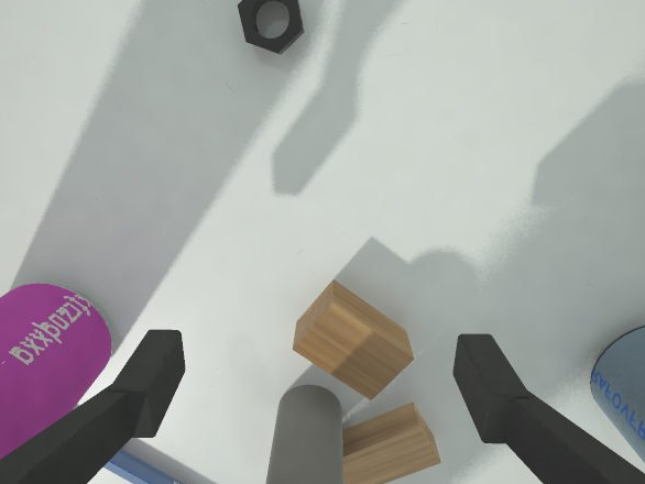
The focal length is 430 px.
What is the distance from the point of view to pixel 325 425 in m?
0.183

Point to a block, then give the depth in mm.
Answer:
[352, 341], 171 mm

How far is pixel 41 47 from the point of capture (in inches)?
6.02

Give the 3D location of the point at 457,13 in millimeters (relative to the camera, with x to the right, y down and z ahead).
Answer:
(46, -78, 146)

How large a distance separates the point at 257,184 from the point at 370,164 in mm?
45

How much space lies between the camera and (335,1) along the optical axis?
0.146 metres

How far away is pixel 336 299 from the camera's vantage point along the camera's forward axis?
0.169 m

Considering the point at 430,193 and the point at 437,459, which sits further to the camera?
the point at 437,459

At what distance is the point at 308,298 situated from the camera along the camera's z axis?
0.188 metres

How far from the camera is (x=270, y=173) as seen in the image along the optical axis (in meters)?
0.168

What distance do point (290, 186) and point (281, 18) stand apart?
60 millimetres

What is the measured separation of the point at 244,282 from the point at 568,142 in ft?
0.454

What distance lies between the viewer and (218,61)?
153 millimetres

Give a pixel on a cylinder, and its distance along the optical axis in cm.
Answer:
(306, 447), 16.9 cm

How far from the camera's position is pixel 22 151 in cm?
16.7

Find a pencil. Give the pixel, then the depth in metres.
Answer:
[150,477], 0.218 metres

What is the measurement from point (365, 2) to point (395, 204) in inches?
2.86

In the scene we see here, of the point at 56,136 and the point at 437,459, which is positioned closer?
the point at 56,136

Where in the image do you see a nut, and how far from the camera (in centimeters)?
(252, 9), 13.9 centimeters

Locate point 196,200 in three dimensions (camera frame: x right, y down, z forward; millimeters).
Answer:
(-51, -17, 173)
